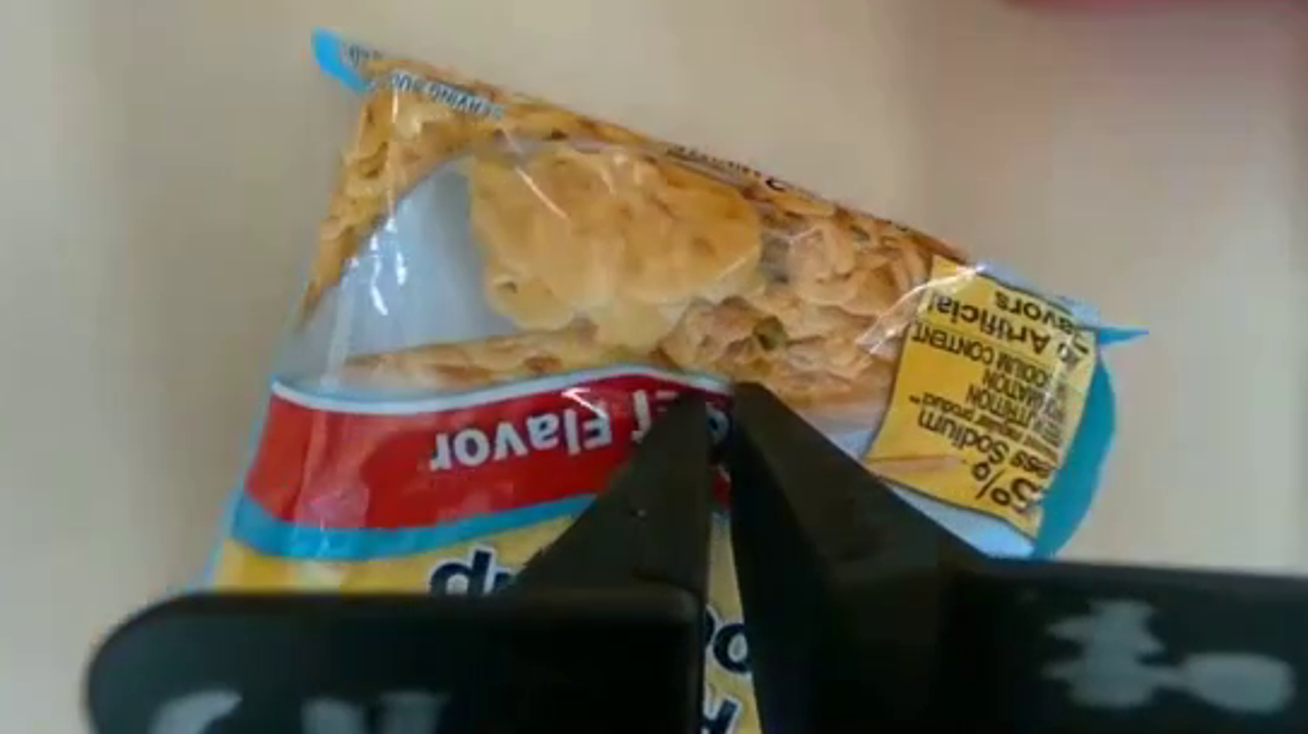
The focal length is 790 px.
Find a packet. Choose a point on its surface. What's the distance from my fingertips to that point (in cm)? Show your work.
Where the fingertips would meet: at (701, 441), depth ≈ 10.9 cm
Packet: at (572, 273), depth ≈ 10.2 cm
Ahead = object depth − fingertip depth = 10.2 − 10.9 = -0.7 cm
Right of the fingertips ≈ -1.7 cm
Down from the fingertips ≈ -2.3 cm
Straight-line distance = √(ahead² + right² + down²) = √((-0.7)² + (-1.7)² + (-2.3)²) = 2.9 cm
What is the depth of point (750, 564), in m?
0.090
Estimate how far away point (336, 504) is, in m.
0.096
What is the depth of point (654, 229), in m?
0.104
